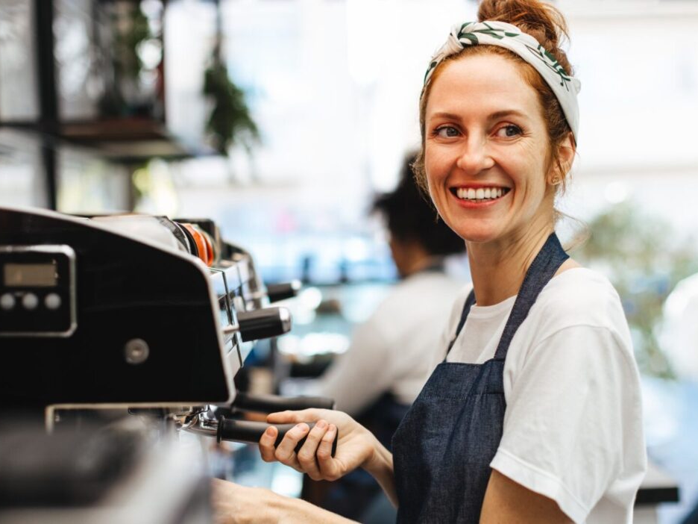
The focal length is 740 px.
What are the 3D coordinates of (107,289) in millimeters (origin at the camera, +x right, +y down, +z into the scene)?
(-224, 25, 698)

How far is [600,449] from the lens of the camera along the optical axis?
2.89 ft

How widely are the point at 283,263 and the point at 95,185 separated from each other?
45.7 inches

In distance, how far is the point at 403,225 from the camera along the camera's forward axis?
2.20 metres

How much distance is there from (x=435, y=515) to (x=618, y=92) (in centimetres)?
350

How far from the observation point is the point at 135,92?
2.61 metres

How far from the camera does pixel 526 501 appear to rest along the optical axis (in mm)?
893

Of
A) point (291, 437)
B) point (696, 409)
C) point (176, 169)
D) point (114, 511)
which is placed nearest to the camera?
point (114, 511)

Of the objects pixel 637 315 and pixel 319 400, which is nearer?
pixel 319 400

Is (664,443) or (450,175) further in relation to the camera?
(664,443)

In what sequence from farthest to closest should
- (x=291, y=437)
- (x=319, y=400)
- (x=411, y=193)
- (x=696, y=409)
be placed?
1. (x=696, y=409)
2. (x=411, y=193)
3. (x=319, y=400)
4. (x=291, y=437)

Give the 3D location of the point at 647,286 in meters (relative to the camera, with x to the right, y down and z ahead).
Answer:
(1.57, 0.13, 3.82)

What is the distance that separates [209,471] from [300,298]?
3.11 meters

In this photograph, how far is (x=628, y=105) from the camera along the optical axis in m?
3.96

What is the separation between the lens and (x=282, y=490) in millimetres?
2887

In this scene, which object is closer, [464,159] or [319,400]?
[464,159]

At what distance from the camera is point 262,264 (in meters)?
3.87

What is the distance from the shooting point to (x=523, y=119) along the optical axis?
1016 millimetres

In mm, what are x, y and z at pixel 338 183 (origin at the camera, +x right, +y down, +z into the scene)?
(-54, -421, 4005)

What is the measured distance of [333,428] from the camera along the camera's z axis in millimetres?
1045

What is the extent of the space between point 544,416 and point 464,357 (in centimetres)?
26

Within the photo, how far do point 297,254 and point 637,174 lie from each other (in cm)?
189

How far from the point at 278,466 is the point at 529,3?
240cm
